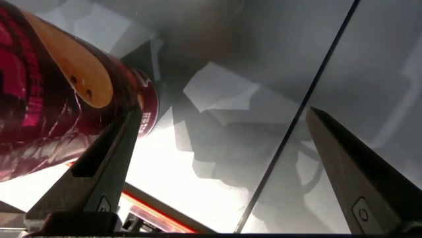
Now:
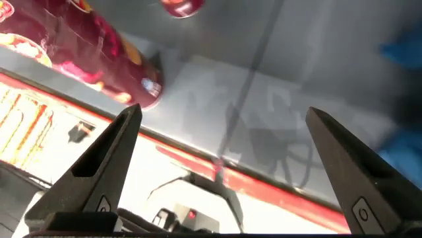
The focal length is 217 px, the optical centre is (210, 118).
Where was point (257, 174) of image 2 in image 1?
out of view
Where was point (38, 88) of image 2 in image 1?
out of view
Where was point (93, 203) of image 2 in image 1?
on the gripper
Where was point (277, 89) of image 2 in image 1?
hidden
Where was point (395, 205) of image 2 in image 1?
on the gripper
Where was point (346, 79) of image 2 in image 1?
out of view
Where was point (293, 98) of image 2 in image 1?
hidden
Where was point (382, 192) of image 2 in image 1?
on the gripper
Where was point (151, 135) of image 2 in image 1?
hidden
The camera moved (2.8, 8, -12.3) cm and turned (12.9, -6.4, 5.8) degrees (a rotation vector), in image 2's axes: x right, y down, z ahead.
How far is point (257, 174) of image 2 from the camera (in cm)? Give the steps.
In image 1: out of view, so can't triangulate
Estimated depth ≈ 25.5 cm
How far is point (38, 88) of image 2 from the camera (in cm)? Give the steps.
In image 1: out of view, so can't triangulate
Estimated depth ≈ 36.6 cm
